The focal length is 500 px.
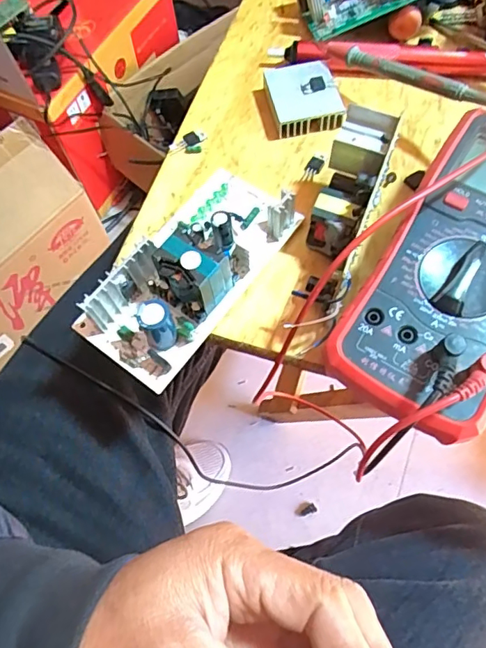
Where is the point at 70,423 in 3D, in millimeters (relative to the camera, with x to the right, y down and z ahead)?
(-127, 73, 370)

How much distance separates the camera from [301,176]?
35.1 centimetres

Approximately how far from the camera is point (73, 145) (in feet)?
2.819

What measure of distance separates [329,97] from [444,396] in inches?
9.43

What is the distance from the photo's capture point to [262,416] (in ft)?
2.674

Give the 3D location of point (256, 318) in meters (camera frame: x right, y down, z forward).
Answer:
(0.008, -0.003, 0.309)

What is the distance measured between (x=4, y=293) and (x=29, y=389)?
371mm

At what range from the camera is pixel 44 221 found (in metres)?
0.666

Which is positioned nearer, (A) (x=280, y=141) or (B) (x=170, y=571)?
(B) (x=170, y=571)

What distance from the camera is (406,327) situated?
259 millimetres

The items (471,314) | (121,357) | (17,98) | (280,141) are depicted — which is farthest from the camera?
(17,98)

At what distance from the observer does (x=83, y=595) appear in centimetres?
19.6

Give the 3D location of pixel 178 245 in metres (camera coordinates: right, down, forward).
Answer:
(-0.036, -0.044, 0.281)

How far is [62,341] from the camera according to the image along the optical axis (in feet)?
1.269

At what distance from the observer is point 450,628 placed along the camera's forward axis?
0.358m

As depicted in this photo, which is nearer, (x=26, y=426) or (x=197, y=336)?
(x=197, y=336)

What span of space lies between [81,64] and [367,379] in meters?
0.791

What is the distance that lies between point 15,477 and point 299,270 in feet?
0.806

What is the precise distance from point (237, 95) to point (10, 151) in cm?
38.6

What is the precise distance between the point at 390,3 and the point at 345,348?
282 mm

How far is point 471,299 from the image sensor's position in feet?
0.843

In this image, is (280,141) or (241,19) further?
(241,19)

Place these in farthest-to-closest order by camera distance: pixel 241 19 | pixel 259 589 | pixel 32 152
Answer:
pixel 32 152 → pixel 241 19 → pixel 259 589
